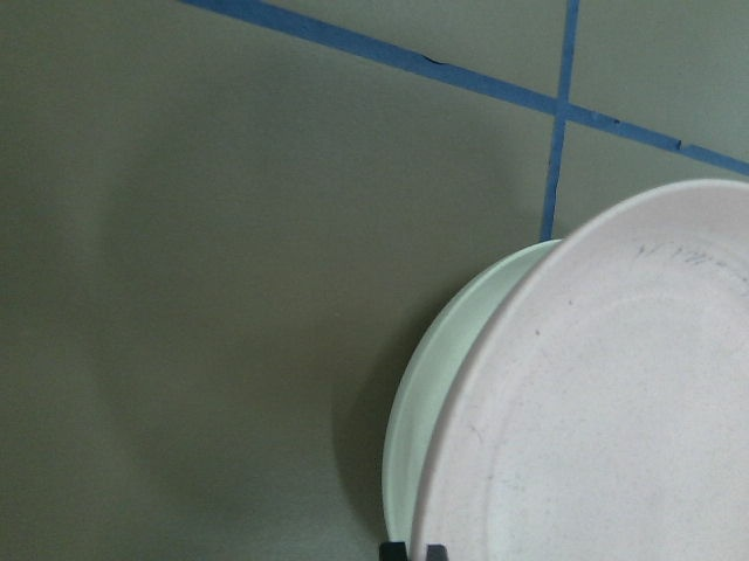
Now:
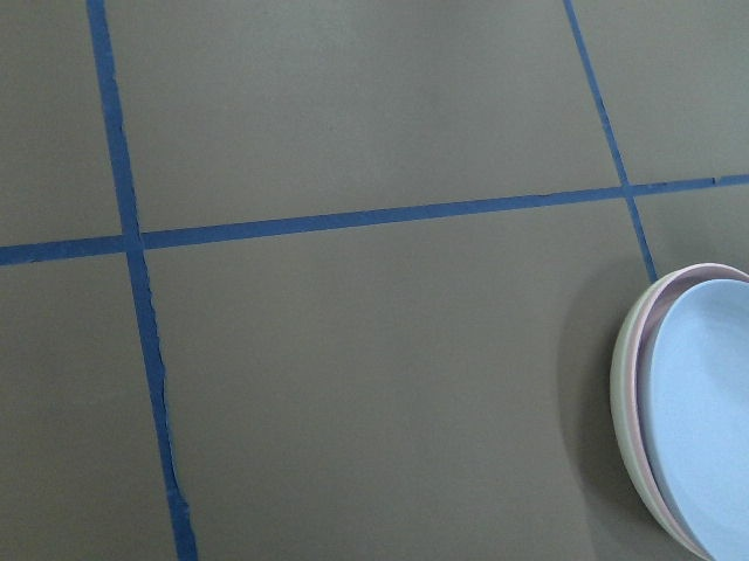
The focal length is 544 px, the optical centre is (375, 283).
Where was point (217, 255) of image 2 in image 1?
out of view
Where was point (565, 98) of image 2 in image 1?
out of view
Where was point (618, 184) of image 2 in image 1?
[553, 94]
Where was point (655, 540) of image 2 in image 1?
out of view
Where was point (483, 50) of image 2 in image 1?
out of view
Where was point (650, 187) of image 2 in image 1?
[594, 117]
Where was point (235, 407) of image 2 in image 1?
out of view
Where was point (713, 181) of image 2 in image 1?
[678, 145]
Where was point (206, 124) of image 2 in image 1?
out of view
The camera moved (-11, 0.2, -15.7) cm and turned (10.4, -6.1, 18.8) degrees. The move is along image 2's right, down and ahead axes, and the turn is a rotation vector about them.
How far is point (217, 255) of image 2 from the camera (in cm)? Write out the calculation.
In image 1: out of view, so can't triangulate
Depth ≈ 32.1 cm
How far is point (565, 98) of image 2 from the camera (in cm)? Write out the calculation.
In image 1: out of view, so can't triangulate
Depth ≈ 47.1 cm
